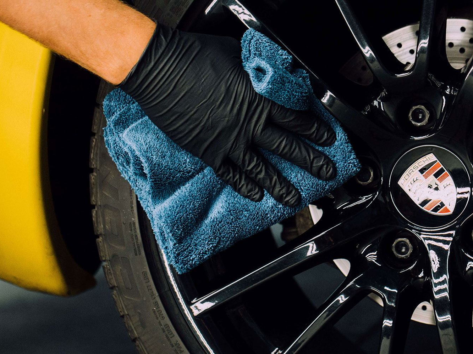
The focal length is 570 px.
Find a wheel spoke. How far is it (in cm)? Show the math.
Pixel: (298, 255)
Endpoints: (193, 313), (370, 211)
Size in the image = sqrt((370 - 193)**2 + (313 - 211)**2) = 204 px
Actual size ~ 18.6 cm
Depth = focal length * actual size / size in the image = 570 * 18.6 / 204 = 52.0 cm
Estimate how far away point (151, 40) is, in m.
0.490
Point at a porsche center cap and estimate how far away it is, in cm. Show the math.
Pixel: (430, 186)
Endpoints: (415, 147), (444, 225)
Size in the image = sqrt((444 - 415)**2 + (225 - 147)**2) = 83 px
Actual size ~ 7.6 cm
Depth = focal length * actual size / size in the image = 570 * 7.6 / 83 = 52.2 cm
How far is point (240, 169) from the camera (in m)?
0.521
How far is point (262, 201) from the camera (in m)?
0.519
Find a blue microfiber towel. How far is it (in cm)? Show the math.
Pixel: (194, 184)
Endpoints: (141, 204), (326, 110)
Size in the image = sqrt((326 - 141)**2 + (204 - 110)**2) = 208 px
Actual size ~ 18.4 cm
Depth = focal length * actual size / size in the image = 570 * 18.4 / 208 = 50.4 cm
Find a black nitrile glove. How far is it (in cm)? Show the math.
Pixel: (224, 113)
Endpoints: (143, 53), (328, 179)
Size in the image = sqrt((328 - 143)**2 + (179 - 53)**2) = 224 px
Actual size ~ 19.7 cm
Depth = focal length * actual size / size in the image = 570 * 19.7 / 224 = 50.1 cm
